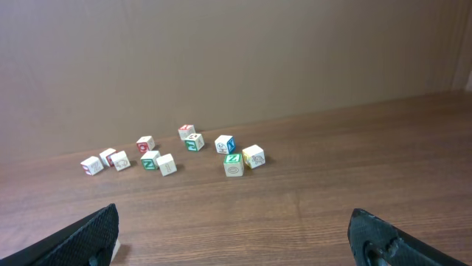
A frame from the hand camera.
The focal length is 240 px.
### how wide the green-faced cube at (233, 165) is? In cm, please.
3.5 cm

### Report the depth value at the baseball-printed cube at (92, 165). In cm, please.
54.0 cm

